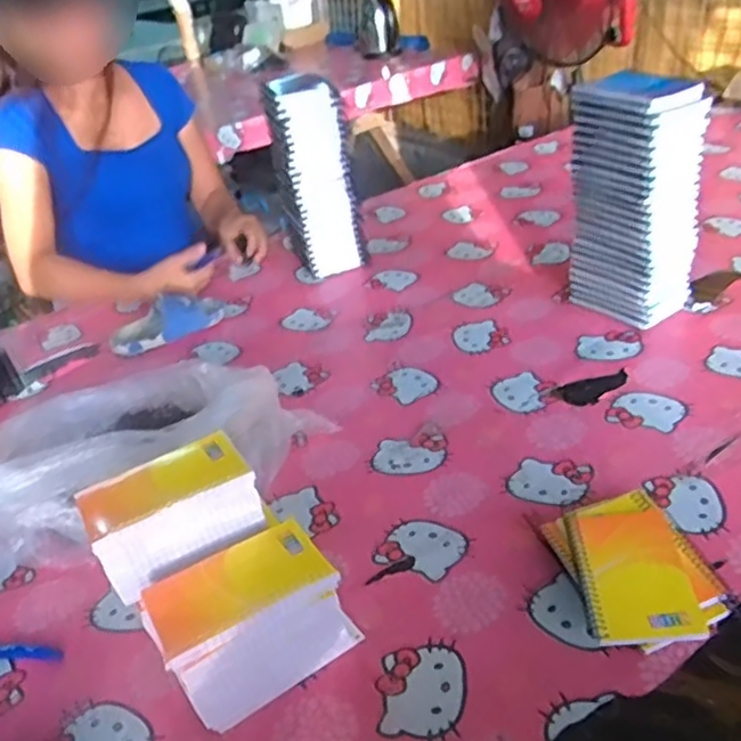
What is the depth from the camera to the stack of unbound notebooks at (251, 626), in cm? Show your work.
Edge pixels: (169, 671), (334, 567)
Physical span parallel to the image plane ≈ 15.4 cm
Span in pixels = √((334 − 169)² + (671 − 567)²) = 195 px
Focal length ≈ 740 px
Depth = focal length × physical span ÷ span in pixels = 740 × 15.4 ÷ 195 = 58.4 cm
